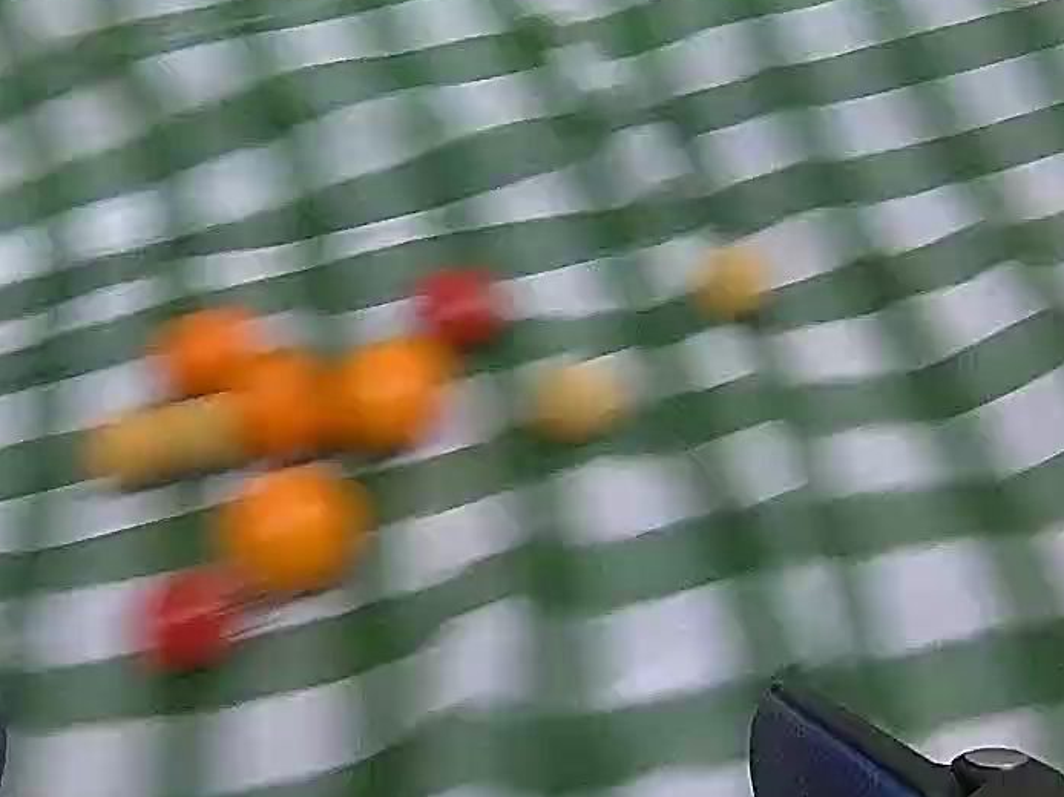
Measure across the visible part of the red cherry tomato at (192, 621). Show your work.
Actual span ~ 3.1 cm
Edge pixels: (192, 572), (192, 670)
Span in pixels = 670 - 572 = 98 px
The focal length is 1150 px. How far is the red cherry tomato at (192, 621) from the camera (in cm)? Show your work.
Distance = focal length * actual span / span in pixels = 1150 * 3.1 / 98 = 36.4 cm
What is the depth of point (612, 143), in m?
0.50
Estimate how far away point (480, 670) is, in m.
0.31
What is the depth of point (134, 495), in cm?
42.2
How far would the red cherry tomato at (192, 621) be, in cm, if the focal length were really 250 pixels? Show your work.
Distance = focal length * actual span / span in pixels = 250 * 3.1 / 98 = 7.9 cm
